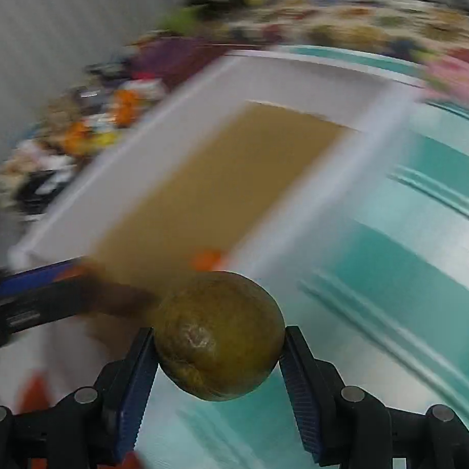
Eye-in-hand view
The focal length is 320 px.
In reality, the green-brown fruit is 0.04 m wide.
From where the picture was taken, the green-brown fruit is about 0.09 m away.
